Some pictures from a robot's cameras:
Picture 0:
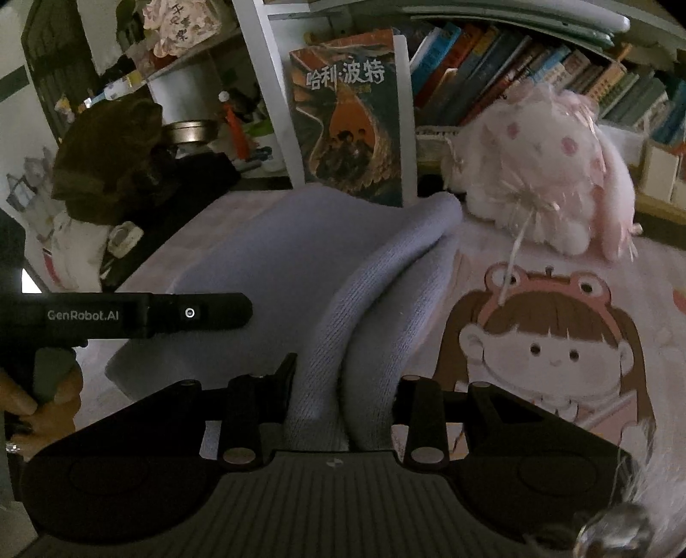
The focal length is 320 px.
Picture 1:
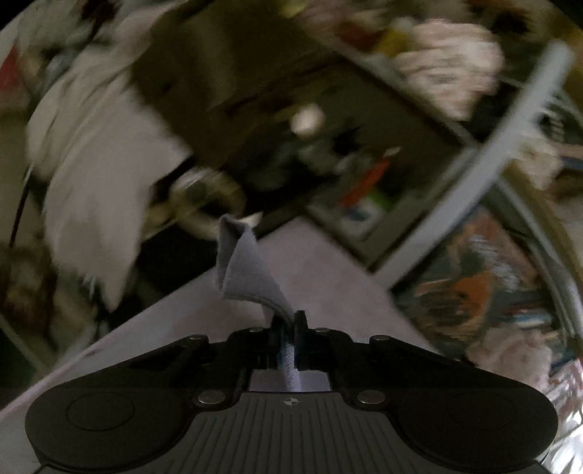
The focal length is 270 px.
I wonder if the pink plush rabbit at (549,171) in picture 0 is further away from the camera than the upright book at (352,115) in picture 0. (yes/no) No.
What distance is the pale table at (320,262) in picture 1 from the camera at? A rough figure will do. Approx. 42 cm.
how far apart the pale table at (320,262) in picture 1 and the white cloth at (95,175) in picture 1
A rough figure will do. Approx. 33 cm.
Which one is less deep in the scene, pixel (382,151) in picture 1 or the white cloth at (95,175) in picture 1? The white cloth at (95,175) in picture 1.
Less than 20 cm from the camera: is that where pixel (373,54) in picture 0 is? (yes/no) No.
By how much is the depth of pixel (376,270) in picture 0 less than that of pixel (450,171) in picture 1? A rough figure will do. 31 cm.
